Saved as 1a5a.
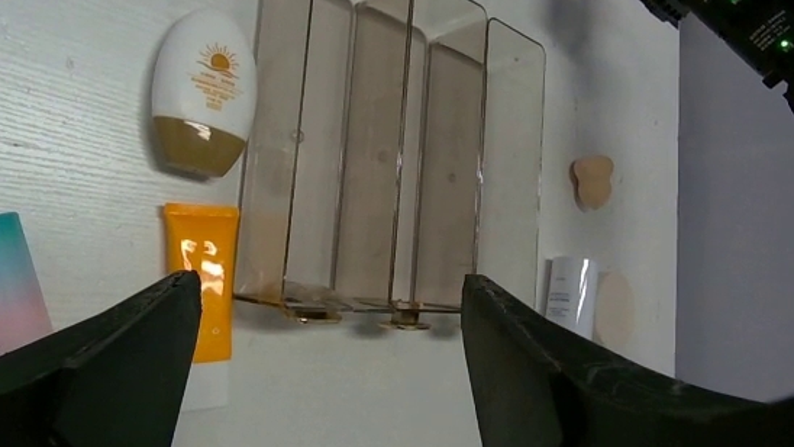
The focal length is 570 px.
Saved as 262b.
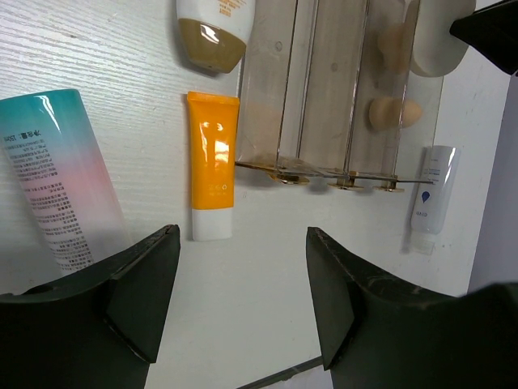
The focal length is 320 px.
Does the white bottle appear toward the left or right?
right

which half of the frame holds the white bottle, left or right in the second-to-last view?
left

